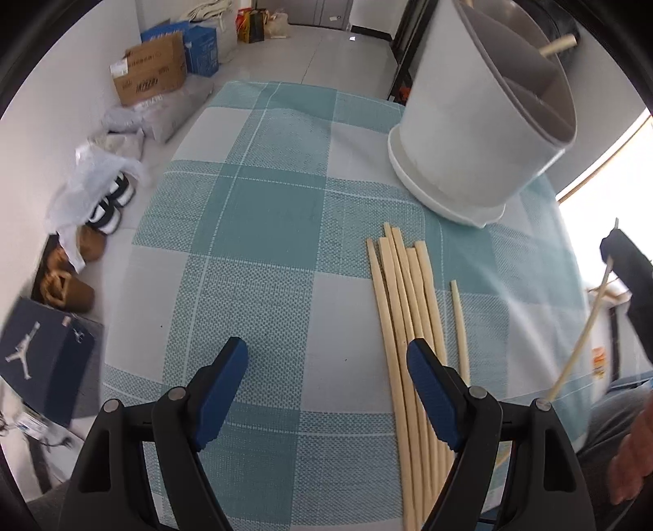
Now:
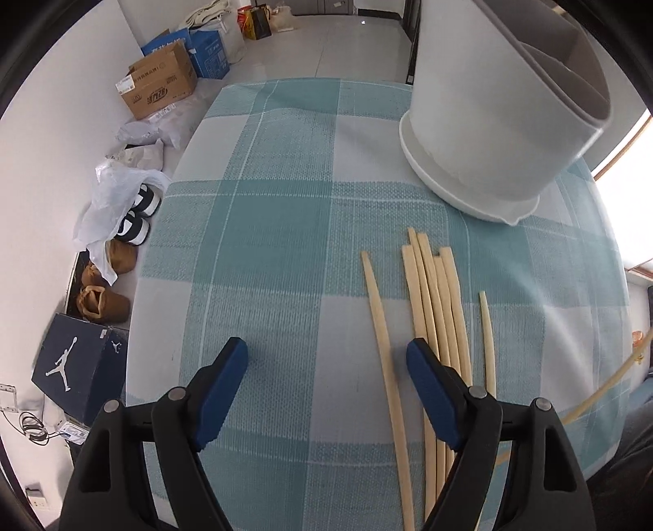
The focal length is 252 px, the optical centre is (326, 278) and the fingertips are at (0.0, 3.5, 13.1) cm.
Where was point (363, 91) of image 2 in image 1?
[357, 104]
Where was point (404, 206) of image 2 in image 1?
[388, 204]
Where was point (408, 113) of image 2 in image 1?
[398, 126]
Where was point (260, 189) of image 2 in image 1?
[260, 175]
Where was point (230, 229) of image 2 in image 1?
[230, 207]
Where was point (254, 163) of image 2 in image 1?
[256, 152]
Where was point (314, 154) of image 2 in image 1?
[311, 152]
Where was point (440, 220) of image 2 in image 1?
[418, 218]
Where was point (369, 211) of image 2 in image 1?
[358, 205]
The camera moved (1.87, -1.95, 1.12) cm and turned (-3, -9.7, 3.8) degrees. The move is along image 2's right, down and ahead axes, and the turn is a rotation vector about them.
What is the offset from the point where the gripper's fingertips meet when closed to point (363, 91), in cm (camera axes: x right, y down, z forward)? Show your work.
Match in image 1: (357, 104)
Lens distortion: too large to triangulate
Estimated depth ≈ 17.7 cm
Right of the camera ≈ 3.4 cm
Down from the camera ≈ -16.7 cm
From the fingertips = (right, down, depth) − fingertips = (3.4, -16.7, 17.7) − (0.0, 3.5, 13.1) = (3.4, -20.2, 4.6) cm
Would the fingertips close on that exact spot? no
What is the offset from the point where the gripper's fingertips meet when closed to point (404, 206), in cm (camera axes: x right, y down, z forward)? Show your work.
Match in image 1: (388, 204)
Lens distortion: small
With the camera's turn undone = (388, 204) rotated by (3, 9.7, -3.8) degrees = (431, 179)
Shift in x = 431 − 404 = 27 px
Pixels from centre = 431 − 326 = 105 px
Depth = (focal length × move right − pixels from centre × move ahead) / shift = (252 × 1.87 − 105 × 1.12) / 27 = (471.24 − 117.6) / 27 = 353.64 / 27 = 13.1 cm
Right of the camera ≈ 4.4 cm
Down from the camera ≈ -4.0 cm
From the fingertips = (right, down, depth) − fingertips = (4.4, -4.0, 13.1) − (0.0, 3.5, 13.1) = (4.4, -7.5, 0.0) cm
Would the fingertips close on that exact spot? no
